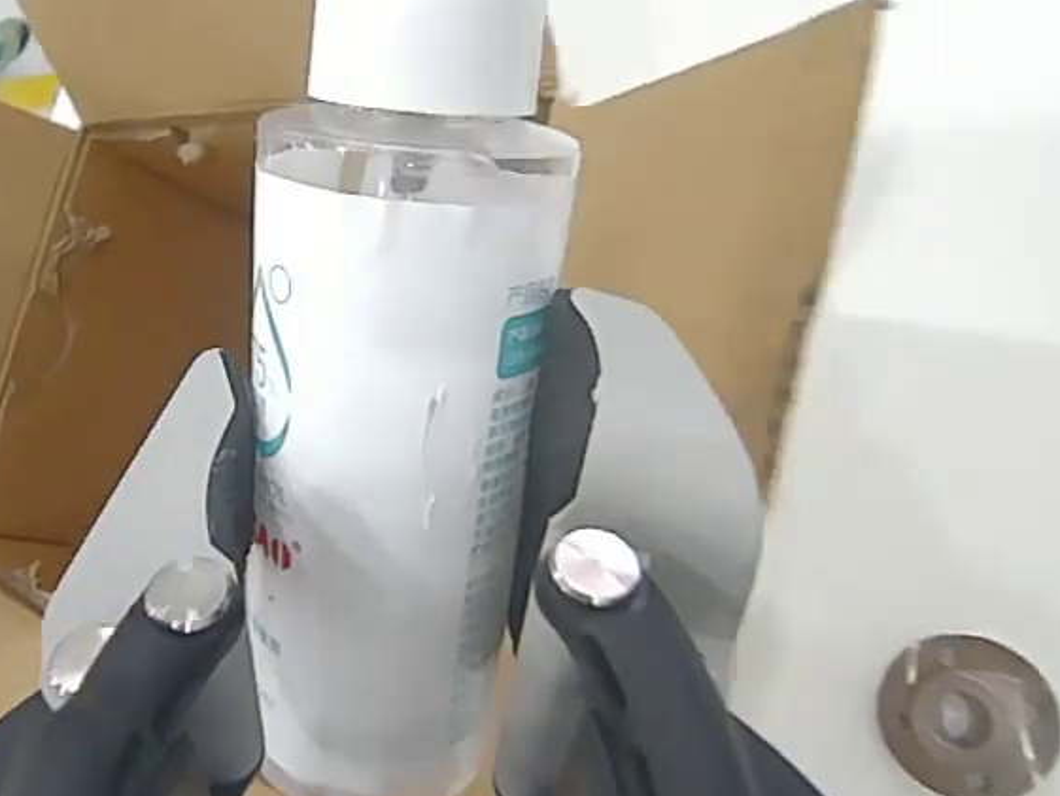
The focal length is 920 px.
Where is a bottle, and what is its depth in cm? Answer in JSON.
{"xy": [412, 197], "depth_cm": 9.9}
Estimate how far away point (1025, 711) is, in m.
0.291
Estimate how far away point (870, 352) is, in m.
0.356
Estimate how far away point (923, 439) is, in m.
0.337
